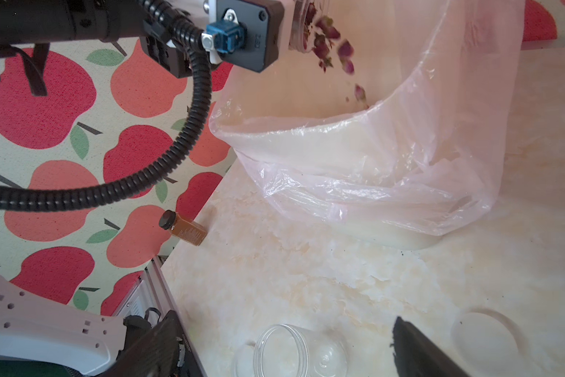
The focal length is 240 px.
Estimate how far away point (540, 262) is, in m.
0.262
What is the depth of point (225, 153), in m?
0.760
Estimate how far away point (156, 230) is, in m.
0.707
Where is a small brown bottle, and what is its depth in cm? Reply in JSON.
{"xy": [182, 233], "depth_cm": 58.7}
